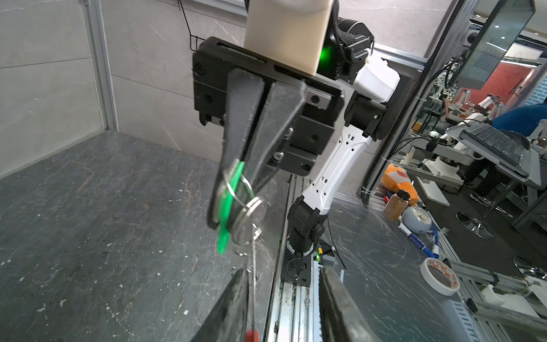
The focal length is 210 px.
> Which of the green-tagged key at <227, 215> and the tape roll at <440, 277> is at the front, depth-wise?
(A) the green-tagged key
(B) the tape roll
A
